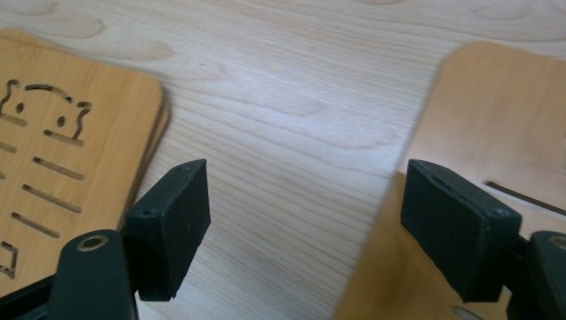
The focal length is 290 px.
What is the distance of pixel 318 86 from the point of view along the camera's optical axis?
0.13 meters

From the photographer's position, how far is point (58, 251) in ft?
0.45

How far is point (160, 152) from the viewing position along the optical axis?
14.2 centimetres

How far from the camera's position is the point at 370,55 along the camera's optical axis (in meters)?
0.12

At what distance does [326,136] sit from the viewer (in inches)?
4.88

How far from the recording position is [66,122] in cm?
14.9

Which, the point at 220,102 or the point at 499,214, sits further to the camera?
the point at 220,102

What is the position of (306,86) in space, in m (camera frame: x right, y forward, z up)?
(0.011, 0.129, 0.033)

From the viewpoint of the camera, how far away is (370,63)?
0.407 ft

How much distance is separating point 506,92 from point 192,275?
14.9cm

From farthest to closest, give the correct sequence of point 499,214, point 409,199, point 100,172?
point 100,172, point 409,199, point 499,214

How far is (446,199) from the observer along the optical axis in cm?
7.3

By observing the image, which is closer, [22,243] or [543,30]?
[543,30]

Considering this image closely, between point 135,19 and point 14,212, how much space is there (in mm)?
119

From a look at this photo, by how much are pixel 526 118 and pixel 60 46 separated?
0.771 feet

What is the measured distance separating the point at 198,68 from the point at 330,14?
0.224 ft

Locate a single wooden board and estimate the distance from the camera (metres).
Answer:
(507, 126), 0.109 metres

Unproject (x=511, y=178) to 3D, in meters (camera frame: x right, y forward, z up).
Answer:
(0.084, 0.106, -0.007)
